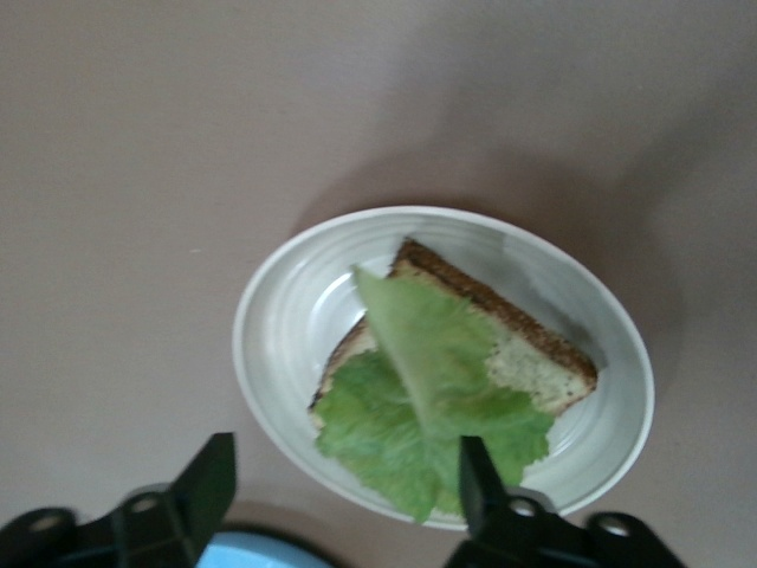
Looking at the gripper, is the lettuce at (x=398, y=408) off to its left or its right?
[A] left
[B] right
[B]

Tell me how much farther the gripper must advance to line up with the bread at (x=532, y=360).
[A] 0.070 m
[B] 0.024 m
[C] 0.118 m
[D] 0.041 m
[D]

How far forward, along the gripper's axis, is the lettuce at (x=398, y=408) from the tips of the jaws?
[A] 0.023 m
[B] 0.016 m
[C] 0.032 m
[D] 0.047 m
[D]

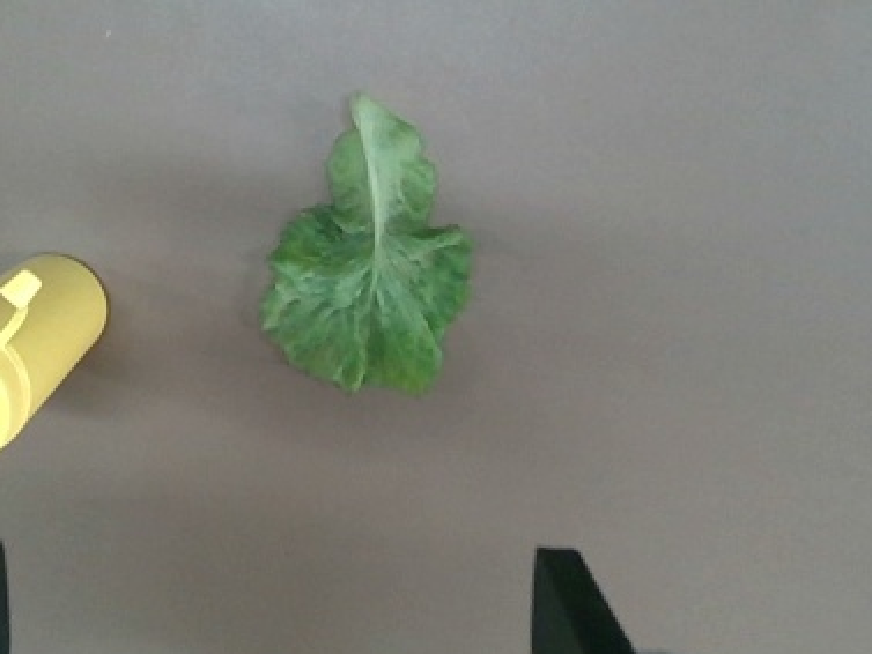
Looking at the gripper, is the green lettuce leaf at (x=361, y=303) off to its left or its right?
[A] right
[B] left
[A]

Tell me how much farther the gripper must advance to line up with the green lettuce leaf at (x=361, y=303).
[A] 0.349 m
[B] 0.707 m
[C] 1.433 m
[A]

